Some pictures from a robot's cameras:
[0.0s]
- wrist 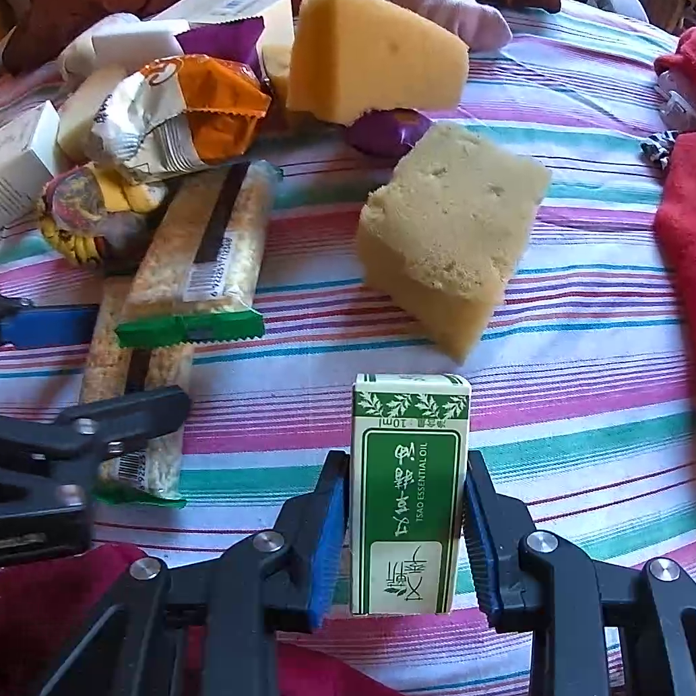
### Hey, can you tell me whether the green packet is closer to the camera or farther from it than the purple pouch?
Closer

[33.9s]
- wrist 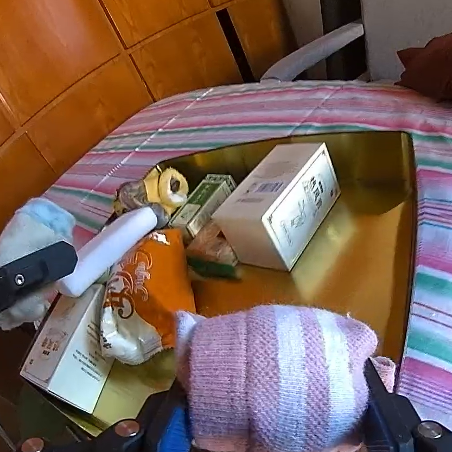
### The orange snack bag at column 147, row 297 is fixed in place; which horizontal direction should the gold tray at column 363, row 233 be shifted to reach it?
Left

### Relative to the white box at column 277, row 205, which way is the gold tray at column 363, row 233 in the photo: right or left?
Right

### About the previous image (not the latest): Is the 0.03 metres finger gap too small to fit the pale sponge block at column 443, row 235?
Yes

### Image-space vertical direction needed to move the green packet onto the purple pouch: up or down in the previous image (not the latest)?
Up

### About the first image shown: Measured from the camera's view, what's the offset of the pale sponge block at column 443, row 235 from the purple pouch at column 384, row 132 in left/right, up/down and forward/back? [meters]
Right: 0.023 metres, down: 0.059 metres, back: 0.028 metres

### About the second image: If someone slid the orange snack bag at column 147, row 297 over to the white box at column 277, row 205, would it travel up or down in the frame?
Up

